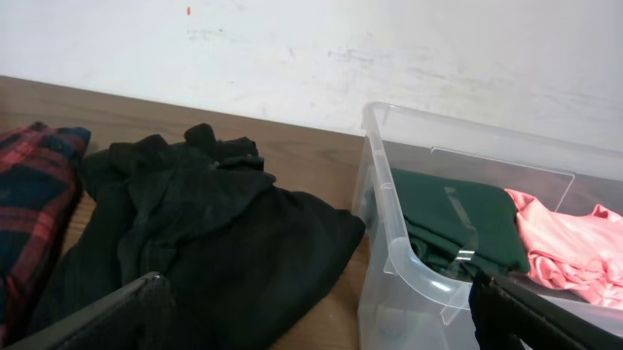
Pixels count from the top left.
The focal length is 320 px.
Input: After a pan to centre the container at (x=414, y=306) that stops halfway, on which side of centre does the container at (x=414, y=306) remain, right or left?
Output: Right.
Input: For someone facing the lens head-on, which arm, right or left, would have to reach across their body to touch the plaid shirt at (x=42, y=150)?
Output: Left.
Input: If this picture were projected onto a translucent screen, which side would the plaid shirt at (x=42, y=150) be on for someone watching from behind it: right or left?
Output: Right.
